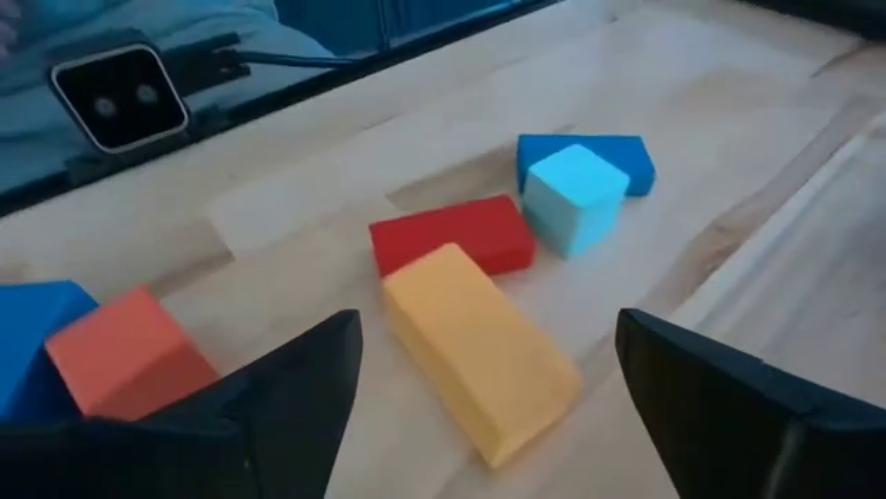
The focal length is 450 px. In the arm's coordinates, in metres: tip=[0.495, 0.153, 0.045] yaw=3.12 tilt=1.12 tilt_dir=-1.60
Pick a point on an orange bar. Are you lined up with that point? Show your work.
Orange bar: at (476, 347)
Where the gripper would land if it went straight down: (488, 375)
Gap right in the picture ~ -0.002 m
Gap up in the picture ~ 0.009 m
Picture right, in the arm's axes = (cos(yaw), sin(yaw)) = (cos(3.12), sin(3.12)) = (-1.000, 0.022)
Picture up, in the arm's axes = (-sin(yaw), cos(yaw)) = (-0.022, -1.000)
Move = gap right * picture right + gap up * picture up = -0.002 * (-1.000, 0.022) + 0.009 * (-0.022, -1.000) = (0.002, -0.009) m
Goal = tip + move = (0.495, 0.153) + (0.002, -0.009) = (0.497, 0.144) m
Length of the move = sqrt(0.002**2 + (-0.009)**2) = 0.009 m
Lined up (within 0.02 m)? 0.009 < 0.02, so yes
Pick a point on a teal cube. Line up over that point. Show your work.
Teal cube: at (575, 196)
Where the gripper would land if it went straight down: (488, 375)
Gap right in the picture ~ 0.036 m
Gap up in the picture ~ 0.068 m
Picture right, in the arm's axes = (cos(yaw), sin(yaw)) = (cos(3.12), sin(3.12)) = (-1.000, 0.022)
Picture up, in the arm's axes = (-sin(yaw), cos(yaw)) = (-0.022, -1.000)
Move = gap right * picture right + gap up * picture up = 0.036 * (-1.000, 0.022) + 0.068 * (-0.022, -1.000) = (-0.037, -0.067) m
Goal = tip + move = (0.495, 0.153) + (-0.037, -0.067) = (0.458, 0.086) m
Length of the move = sqrt((-0.037)**2 + (-0.067)**2) = 0.077 m
Lined up before moving (within 0.02 m)? 0.077 >= 0.02, so no
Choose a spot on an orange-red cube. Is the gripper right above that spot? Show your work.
Orange-red cube: at (132, 368)
Where the gripper would land if it went straight down: (488, 375)
Gap right in the picture ~ -0.102 m
Gap up in the picture ~ 0.002 m
Picture right, in the arm's axes = (cos(yaw), sin(yaw)) = (cos(3.12), sin(3.12)) = (-1.000, 0.022)
Picture up, in the arm's axes = (-sin(yaw), cos(yaw)) = (-0.022, -1.000)
Move = gap right * picture right + gap up * picture up = -0.102 * (-1.000, 0.022) + 0.002 * (-0.022, -1.000) = (0.102, -0.004) m
Goal = tip + move = (0.495, 0.153) + (0.102, -0.004) = (0.597, 0.149) m
Length of the move = sqrt(0.102**2 + (-0.004)**2) = 0.102 m
Lined up (within 0.02 m)? 0.102 >= 0.02, so no
